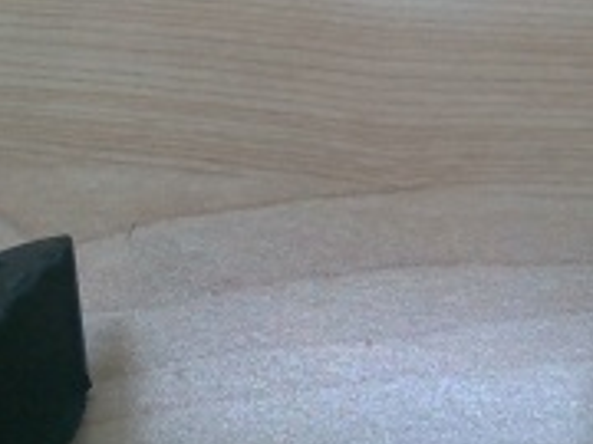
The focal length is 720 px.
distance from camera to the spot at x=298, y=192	12 cm.
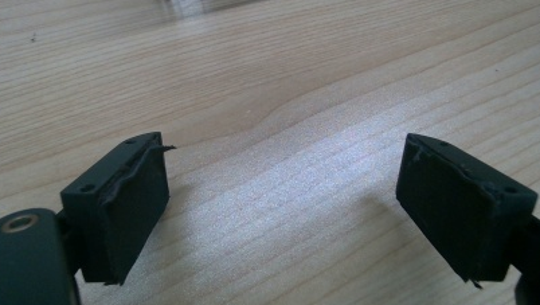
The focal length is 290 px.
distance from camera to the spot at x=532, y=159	12 cm.
